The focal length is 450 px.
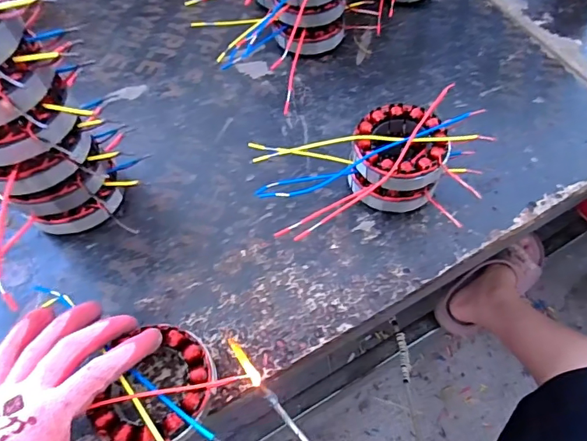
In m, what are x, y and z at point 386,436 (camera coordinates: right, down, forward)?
(0.177, 0.406, 0.818)

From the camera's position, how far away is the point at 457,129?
18.96 inches

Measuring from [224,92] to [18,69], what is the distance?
24.5 centimetres

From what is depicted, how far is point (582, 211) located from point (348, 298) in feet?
2.286

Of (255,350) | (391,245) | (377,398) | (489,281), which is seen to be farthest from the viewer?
(377,398)

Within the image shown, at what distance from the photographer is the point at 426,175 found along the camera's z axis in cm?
38.2

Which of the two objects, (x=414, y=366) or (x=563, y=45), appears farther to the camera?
(x=414, y=366)

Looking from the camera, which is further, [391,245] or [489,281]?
[489,281]

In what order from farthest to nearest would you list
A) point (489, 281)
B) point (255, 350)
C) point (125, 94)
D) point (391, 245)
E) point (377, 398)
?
point (377, 398)
point (489, 281)
point (125, 94)
point (391, 245)
point (255, 350)

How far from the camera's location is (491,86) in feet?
1.674

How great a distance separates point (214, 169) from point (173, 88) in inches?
5.06

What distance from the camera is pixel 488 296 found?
2.239ft

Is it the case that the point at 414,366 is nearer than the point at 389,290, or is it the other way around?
the point at 389,290

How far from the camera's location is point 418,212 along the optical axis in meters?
0.428

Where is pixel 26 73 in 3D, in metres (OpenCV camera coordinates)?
(-0.169, -0.093, 0.308)

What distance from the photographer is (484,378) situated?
84.8 cm

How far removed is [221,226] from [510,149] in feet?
1.026

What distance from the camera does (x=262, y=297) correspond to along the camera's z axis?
39.0 centimetres

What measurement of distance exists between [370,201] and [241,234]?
0.414ft

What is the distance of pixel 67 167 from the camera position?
360mm

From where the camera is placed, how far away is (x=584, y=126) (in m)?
0.469

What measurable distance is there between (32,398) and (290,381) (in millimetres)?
634

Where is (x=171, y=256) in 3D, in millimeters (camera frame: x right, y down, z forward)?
(-107, 33, 415)
